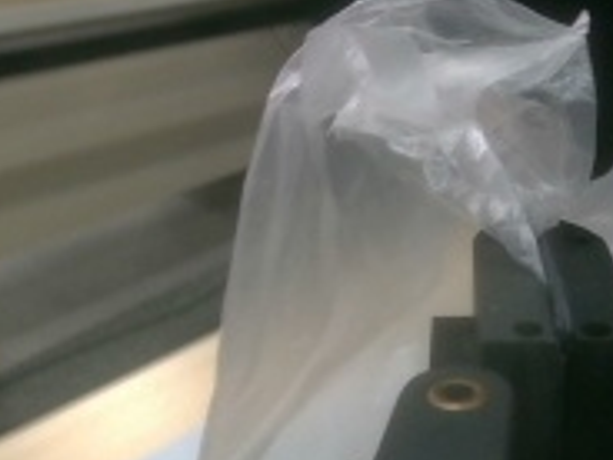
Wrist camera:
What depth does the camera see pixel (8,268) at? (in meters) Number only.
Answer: 1.957
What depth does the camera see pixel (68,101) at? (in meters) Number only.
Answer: 1.581
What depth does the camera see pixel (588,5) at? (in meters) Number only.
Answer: 1.367
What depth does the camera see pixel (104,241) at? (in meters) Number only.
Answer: 2.058
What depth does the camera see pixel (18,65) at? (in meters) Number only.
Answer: 1.090
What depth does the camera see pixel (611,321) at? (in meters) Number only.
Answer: 0.080
